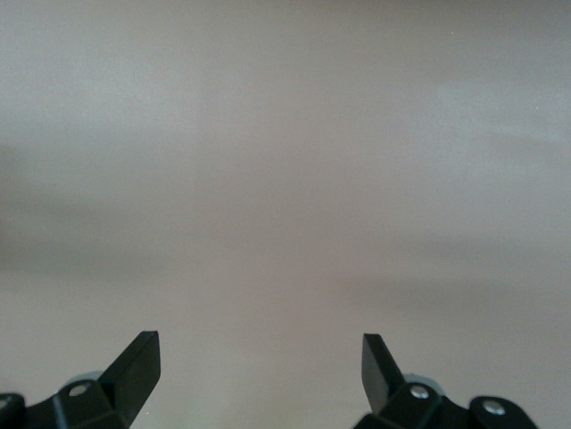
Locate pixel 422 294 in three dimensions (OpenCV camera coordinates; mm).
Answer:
(222, 129, 567)

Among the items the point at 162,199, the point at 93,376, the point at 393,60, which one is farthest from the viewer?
the point at 93,376

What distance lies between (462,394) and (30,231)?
30.70 inches

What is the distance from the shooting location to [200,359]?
0.59 meters

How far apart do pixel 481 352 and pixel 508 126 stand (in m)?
0.37

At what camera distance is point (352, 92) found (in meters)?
0.52

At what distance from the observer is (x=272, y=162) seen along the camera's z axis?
537 millimetres

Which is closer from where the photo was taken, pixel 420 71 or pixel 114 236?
pixel 420 71

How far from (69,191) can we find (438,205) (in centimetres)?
59.0

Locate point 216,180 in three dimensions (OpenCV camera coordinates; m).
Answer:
(-0.112, -0.056, 0.543)

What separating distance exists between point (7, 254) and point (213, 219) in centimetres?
35.2

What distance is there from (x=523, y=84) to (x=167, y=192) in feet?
1.86

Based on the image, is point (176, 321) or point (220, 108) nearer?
point (220, 108)

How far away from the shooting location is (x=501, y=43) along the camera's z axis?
50.2cm

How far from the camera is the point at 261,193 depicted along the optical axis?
54.5 centimetres

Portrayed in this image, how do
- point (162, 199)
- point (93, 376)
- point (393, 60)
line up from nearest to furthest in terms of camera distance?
point (393, 60) < point (162, 199) < point (93, 376)

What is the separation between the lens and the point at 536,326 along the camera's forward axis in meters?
0.57

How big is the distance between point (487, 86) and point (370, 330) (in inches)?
16.64

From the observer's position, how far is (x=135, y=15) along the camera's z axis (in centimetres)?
50.8

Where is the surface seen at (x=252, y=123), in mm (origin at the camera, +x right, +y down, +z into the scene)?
(-55, -141, 529)

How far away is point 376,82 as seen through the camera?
0.52 metres

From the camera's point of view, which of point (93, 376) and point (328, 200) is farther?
point (93, 376)

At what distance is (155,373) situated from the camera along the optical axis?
0.15 m
